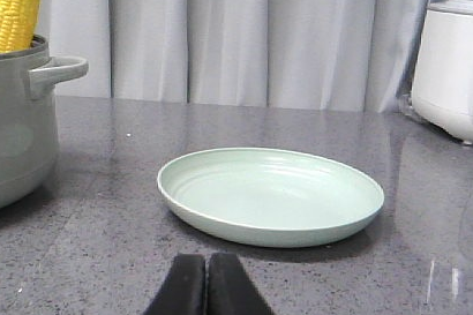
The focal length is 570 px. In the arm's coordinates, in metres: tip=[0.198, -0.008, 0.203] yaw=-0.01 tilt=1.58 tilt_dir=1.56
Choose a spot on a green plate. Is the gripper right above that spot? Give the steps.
Green plate: at (271, 195)
Going straight down, the gripper lands: below the picture
Error right in the picture ~ 0.064 m
Error up in the picture ~ 0.382 m
Picture right, in the arm's axes = (cos(yaw), sin(yaw)) = (cos(-0.01), sin(-0.01)) = (1.000, -0.010)
Picture up, in the arm's axes = (-sin(yaw), cos(yaw)) = (0.010, 1.000)
Move = error right * picture right + error up * picture up = 0.064 * (1.000, -0.010) + 0.382 * (0.010, 1.000) = (0.068, 0.381) m
Goal = tip + move = (0.198, -0.008) + (0.068, 0.381) = (0.266, 0.373) m
Distance to move = sqrt(0.068**2 + 0.381**2) = 0.387 m
Lined up (within 0.02 m)? 0.387 >= 0.02, so no
